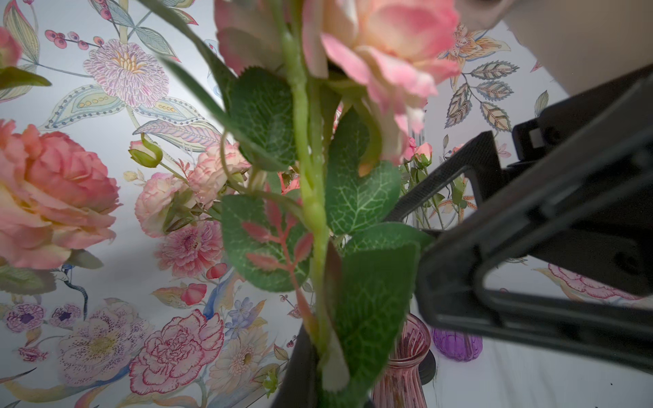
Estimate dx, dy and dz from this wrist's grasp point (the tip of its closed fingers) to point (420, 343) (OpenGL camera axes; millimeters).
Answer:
(130, -131, -211)

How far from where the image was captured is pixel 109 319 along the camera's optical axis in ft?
1.22

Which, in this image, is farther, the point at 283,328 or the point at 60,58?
the point at 283,328

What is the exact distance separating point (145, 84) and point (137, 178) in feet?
0.48

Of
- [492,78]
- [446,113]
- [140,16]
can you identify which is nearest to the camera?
[140,16]

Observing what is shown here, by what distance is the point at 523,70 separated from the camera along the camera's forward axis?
54.3 cm

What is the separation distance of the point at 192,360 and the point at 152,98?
458 millimetres

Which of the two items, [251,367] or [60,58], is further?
[251,367]

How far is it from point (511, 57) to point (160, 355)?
96.7 cm

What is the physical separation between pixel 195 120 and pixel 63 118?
169 mm

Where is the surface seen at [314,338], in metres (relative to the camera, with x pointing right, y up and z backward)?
(-0.003, -0.042, -0.074)

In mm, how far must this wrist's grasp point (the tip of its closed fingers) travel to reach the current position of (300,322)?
544

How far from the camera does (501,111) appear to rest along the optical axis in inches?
23.31

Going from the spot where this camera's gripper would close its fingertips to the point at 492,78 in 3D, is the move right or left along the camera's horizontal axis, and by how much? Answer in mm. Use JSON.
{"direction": "right", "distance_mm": 440}

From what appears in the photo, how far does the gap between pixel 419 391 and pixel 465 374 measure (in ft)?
0.81

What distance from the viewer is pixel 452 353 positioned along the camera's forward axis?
1.679 feet

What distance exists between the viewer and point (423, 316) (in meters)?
0.07

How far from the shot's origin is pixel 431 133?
29.70 inches

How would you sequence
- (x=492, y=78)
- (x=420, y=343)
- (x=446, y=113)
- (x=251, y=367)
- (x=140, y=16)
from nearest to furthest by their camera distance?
(x=420, y=343)
(x=140, y=16)
(x=251, y=367)
(x=492, y=78)
(x=446, y=113)

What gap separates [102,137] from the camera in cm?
35.4

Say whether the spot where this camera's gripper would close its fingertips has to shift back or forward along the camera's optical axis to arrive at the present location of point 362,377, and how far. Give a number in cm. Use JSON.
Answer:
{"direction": "back", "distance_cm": 3.7}

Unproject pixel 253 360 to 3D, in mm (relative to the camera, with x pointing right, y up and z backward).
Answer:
(-158, -341, -514)

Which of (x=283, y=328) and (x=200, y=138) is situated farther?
(x=283, y=328)

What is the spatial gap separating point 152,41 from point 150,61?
30mm

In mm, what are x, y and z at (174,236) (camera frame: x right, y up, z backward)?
(-270, -63, -416)

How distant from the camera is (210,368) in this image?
1.521 ft

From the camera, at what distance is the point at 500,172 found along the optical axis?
0.408ft
